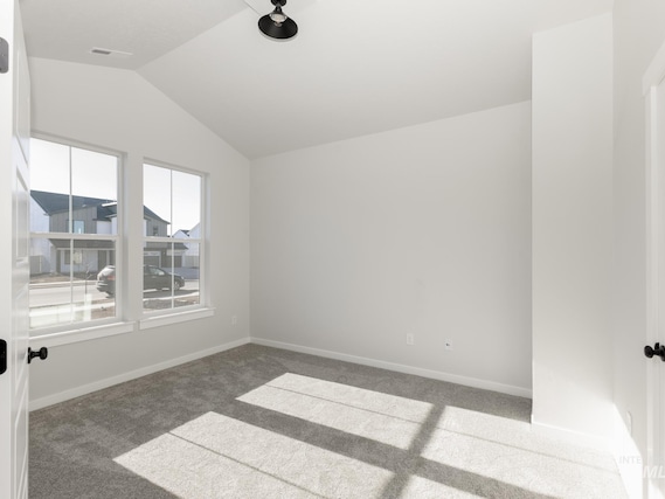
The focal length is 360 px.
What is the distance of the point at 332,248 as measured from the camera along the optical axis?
166 inches

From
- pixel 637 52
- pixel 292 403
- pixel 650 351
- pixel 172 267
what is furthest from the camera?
pixel 172 267

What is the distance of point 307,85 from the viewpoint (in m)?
3.36

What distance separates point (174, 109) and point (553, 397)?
4.41m

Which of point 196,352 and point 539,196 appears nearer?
point 539,196

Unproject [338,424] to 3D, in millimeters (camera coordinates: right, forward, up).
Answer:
(44, 2651, -1308)

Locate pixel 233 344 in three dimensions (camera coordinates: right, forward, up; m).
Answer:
(-1.30, 4.65, -1.24)

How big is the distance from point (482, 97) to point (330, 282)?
8.07 ft

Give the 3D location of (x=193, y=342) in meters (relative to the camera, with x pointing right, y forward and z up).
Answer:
(-1.63, 4.15, -1.09)

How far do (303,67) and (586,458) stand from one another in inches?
141

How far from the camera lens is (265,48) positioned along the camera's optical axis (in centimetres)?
296

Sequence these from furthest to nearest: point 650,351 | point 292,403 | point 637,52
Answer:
point 292,403 > point 637,52 > point 650,351

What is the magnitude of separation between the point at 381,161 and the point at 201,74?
1.98 meters

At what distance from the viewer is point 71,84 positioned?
3076 millimetres

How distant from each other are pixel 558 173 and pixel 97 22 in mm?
3463

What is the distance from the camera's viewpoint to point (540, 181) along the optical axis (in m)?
2.51

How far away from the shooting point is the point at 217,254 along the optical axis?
445 centimetres

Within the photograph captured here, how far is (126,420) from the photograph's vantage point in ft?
8.83

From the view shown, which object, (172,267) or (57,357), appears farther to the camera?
(172,267)

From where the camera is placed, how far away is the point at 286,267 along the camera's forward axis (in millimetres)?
4593

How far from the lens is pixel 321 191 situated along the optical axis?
14.1ft

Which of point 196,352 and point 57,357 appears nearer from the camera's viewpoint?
point 57,357

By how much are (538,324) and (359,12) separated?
2559 mm
